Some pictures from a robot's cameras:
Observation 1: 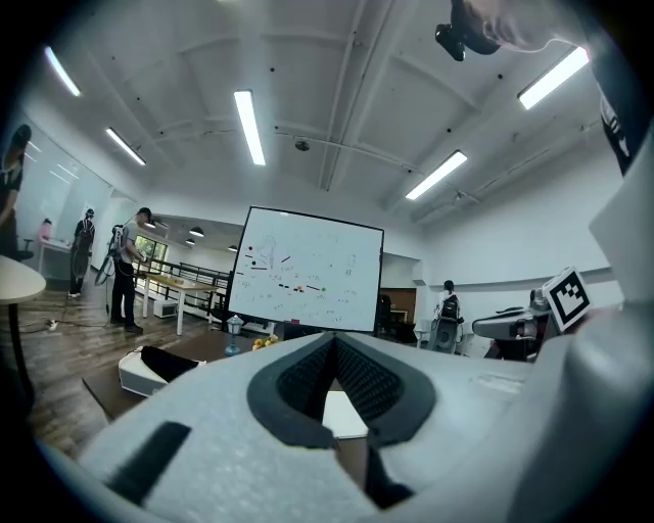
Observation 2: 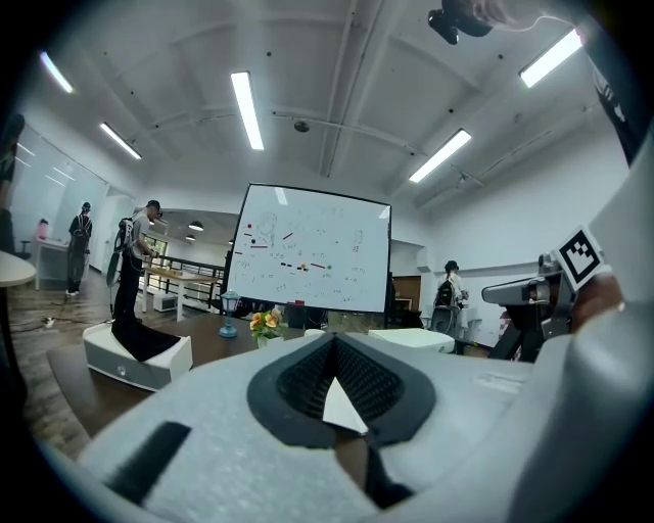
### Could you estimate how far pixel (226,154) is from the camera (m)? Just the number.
2.88

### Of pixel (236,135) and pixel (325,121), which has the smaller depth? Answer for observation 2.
pixel (325,121)

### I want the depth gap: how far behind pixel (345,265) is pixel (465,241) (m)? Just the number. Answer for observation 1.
1.35

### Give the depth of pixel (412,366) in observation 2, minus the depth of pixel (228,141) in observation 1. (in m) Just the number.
-2.32

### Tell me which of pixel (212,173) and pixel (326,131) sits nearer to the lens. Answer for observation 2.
pixel (326,131)

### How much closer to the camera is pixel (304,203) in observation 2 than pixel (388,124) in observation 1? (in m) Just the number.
0.64

